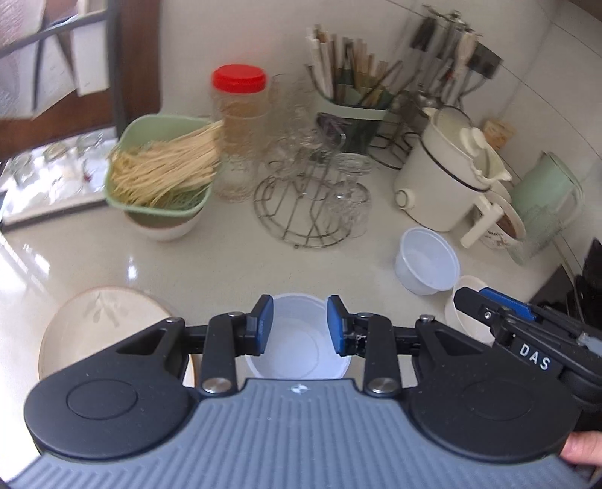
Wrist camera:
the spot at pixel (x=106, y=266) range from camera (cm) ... 32
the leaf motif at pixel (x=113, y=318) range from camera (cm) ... 26
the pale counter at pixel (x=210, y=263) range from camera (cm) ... 37
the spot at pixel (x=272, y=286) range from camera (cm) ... 37
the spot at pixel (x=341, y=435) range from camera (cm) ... 4
